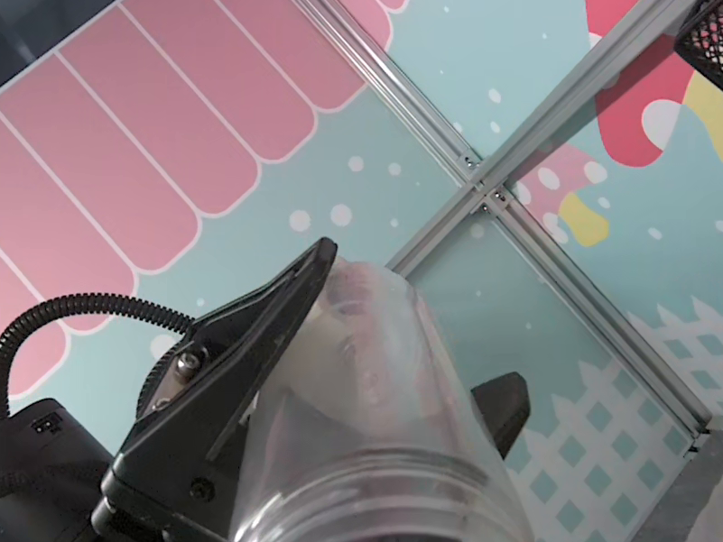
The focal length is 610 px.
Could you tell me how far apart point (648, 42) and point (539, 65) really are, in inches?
6.4 in
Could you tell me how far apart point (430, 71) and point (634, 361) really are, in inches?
18.2 in
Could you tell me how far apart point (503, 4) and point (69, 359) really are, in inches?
24.7 in
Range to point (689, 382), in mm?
820 mm
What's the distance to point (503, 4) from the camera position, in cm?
63.4 cm
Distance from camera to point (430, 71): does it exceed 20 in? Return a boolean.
true
